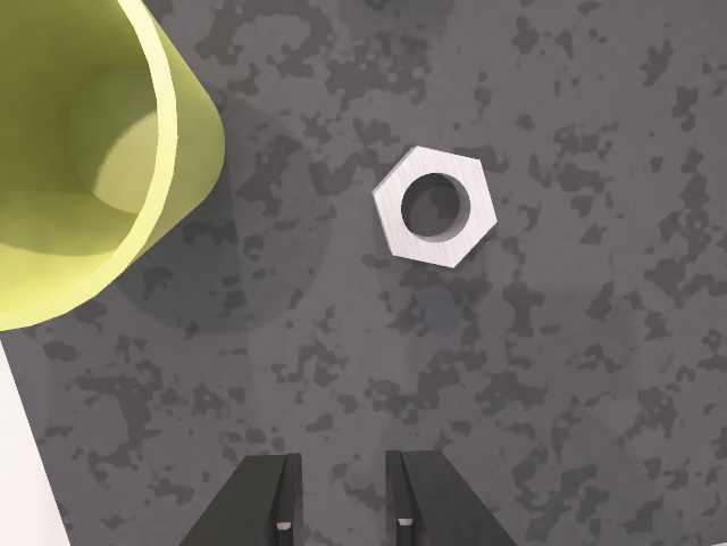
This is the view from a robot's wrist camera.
The nut at (462, 226) lies ahead of the gripper tips, along the gripper axis, by 95 mm.
Of the spot at (59, 39) and the spot at (677, 127), the fingers are closer to the spot at (59, 39).
From the fingertips, the distance to the cup at (92, 148) comes to 142 mm.
